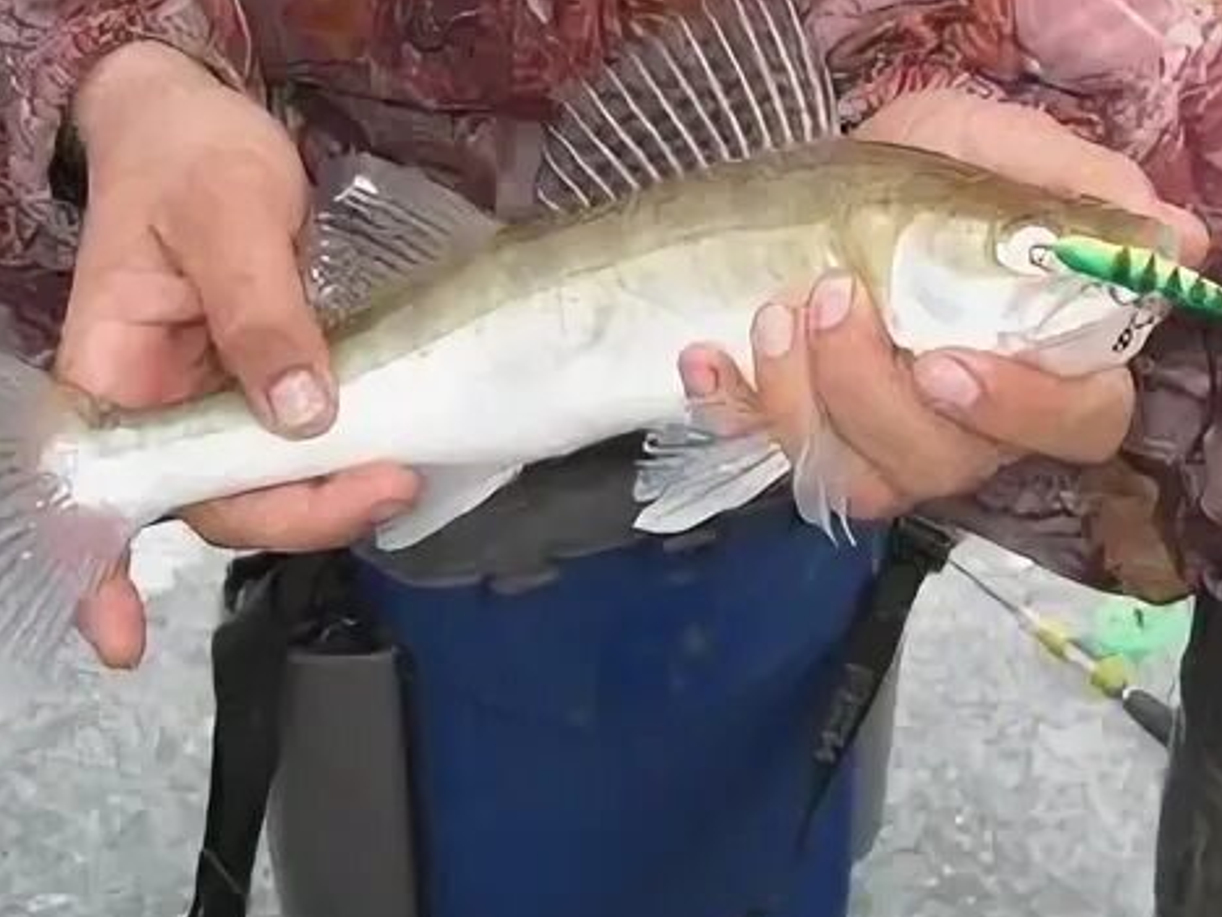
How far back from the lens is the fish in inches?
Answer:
39.7
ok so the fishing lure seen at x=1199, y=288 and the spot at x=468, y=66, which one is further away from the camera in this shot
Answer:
spot at x=468, y=66
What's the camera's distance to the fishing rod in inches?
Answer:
59.5
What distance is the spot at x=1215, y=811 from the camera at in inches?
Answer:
44.8
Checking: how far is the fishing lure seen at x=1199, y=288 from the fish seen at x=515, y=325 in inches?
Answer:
7.6
